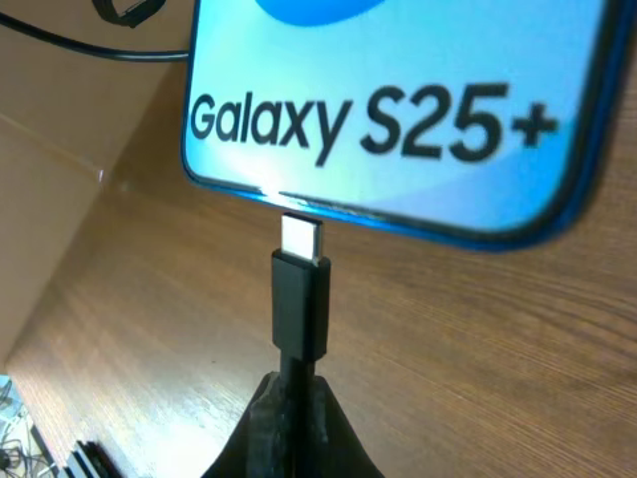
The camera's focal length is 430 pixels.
nearest pick (point <341, 383>, point <632, 190>) ... point <632, 190>
greater camera distance (point <347, 275>, point <157, 300>) ... point <157, 300>
point <461, 266> distance from lens ... 0.36 m
point <356, 237> depth ... 0.43 m
sensor-to-point <416, 275> distance ... 0.38 m
point <347, 275> → point <341, 383> length ... 0.10 m
